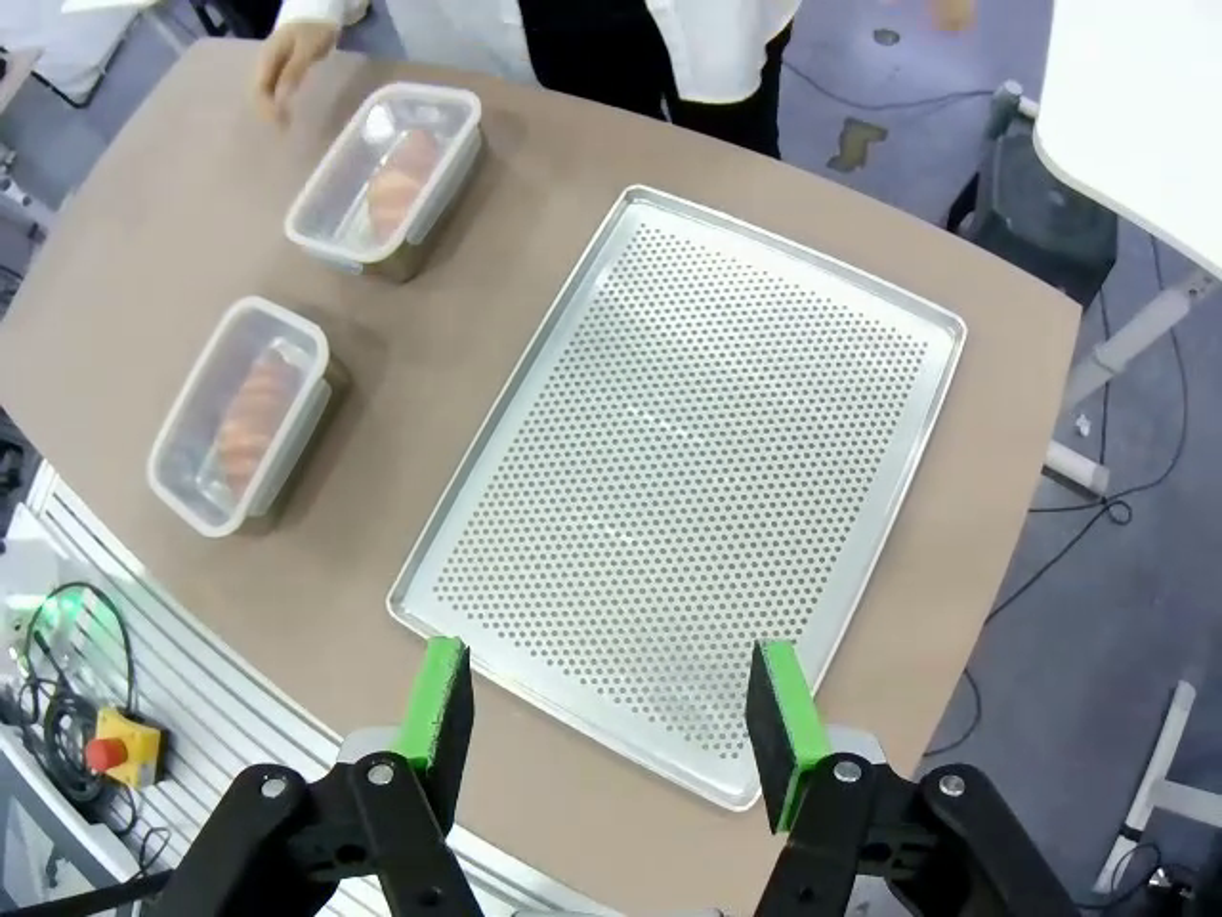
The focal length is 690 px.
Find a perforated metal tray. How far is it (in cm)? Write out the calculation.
Pixel: (676, 488)
Opposite edges: (510, 381), (866, 578)
Size in pixels = √((866 - 510)² + (578 - 381)²) = 407 px
Physical size ≈ 30.8 cm
Depth = focal length · physical size / size in pixels = 690 · 30.8 / 407 = 52.2 cm
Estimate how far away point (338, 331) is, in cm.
58.1
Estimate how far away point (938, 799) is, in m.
0.089
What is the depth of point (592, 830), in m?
0.453
